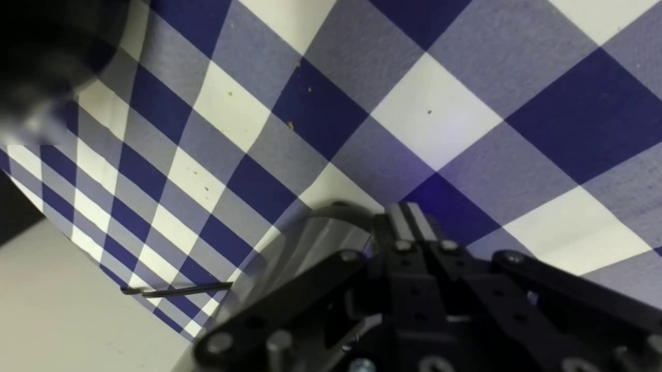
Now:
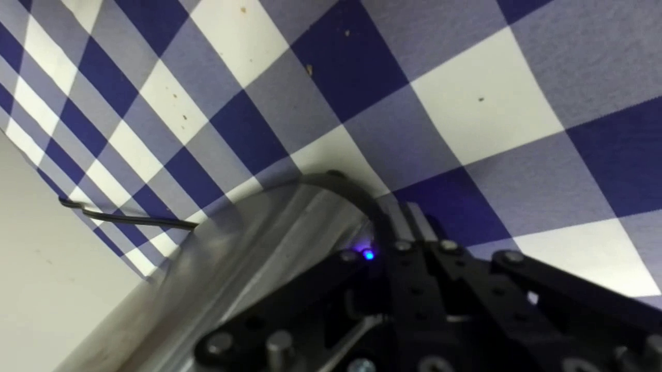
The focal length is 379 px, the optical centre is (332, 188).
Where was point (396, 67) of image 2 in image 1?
[355, 105]
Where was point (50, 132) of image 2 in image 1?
[105, 229]
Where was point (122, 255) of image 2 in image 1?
[181, 330]
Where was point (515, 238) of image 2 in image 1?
[504, 227]
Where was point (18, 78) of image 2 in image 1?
[76, 190]
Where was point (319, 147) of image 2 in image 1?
[317, 186]
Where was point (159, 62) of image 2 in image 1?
[178, 148]
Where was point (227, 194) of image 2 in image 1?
[255, 247]
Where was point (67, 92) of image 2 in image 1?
[113, 192]
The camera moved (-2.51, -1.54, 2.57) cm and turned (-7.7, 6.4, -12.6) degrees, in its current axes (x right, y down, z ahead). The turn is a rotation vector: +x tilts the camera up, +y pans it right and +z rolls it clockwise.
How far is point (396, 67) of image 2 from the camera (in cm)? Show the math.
Match in image 1: (355, 105)
Lens distortion: small
With the camera's turn undone = (355, 105) rotated by (7.7, -6.4, 12.6) degrees = (337, 53)
Disparity in x = 337 - 396 = -59 px
Pixels from centre = 337 - 332 = 5 px
Depth = (focal length · move right - pixels from centre · move ahead) / disparity = (379 · (-2.51) - 5 · 2.57) / (-59) = (-951.29 - 12.85) / (-59) = -964.14 / (-59) = 16.3 cm
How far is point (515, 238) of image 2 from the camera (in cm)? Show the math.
Match in image 1: (504, 227)
Lens distortion: small
With the camera's turn undone = (504, 227) rotated by (7.7, -6.4, 12.6) degrees = (448, 206)
Disparity in x = 448 - 515 = -67 px
Pixels from centre = 448 - 332 = 116 px
Depth = (focal length · move right - pixels from centre · move ahead) / disparity = (379 · (-2.51) - 116 · 2.57) / (-67) = (-951.29 - 298.12) / (-67) = -1249.41 / (-67) = 18.6 cm
